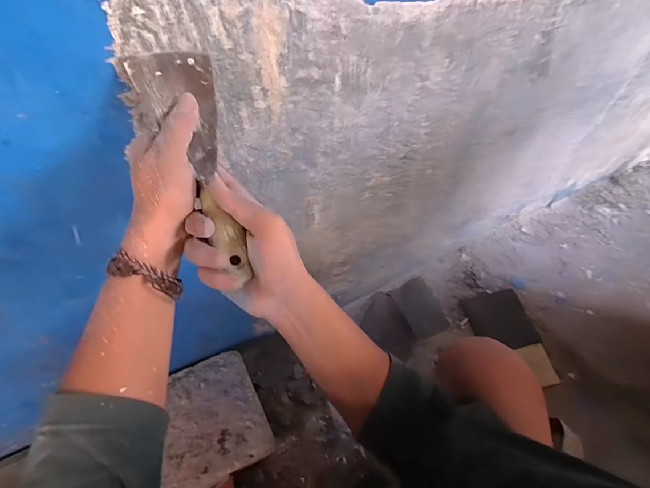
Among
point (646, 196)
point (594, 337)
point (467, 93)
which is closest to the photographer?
point (467, 93)

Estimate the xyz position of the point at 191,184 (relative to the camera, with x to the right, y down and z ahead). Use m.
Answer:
(-0.107, -0.048, 0.287)

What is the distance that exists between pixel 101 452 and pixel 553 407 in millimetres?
860

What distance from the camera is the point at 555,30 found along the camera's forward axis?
53.1 centimetres

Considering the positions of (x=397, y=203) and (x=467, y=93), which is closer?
(x=467, y=93)

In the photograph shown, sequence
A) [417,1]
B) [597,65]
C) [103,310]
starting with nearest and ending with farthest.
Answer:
1. [103,310]
2. [417,1]
3. [597,65]

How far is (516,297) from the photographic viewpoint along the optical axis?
0.88 m

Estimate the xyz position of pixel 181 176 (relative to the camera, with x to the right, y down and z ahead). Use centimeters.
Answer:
(-11.1, -5.2, 27.8)

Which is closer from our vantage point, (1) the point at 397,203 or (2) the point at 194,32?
(2) the point at 194,32

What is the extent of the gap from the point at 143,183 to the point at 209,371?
0.51 m

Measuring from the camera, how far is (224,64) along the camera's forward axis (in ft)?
1.12

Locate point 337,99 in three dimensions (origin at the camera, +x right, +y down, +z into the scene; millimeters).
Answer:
(15, -174, 431)

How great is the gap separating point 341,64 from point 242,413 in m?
0.59

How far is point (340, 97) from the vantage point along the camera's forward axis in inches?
16.97

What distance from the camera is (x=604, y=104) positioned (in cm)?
78.5

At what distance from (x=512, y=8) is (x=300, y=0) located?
0.30m

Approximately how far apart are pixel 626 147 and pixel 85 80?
1321mm

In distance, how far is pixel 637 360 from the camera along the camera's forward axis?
80.8 centimetres

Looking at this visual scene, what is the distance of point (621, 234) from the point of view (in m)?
1.05

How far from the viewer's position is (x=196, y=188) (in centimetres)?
29.7

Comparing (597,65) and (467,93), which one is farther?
(597,65)

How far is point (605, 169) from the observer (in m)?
1.10

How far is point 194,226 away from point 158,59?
0.15m
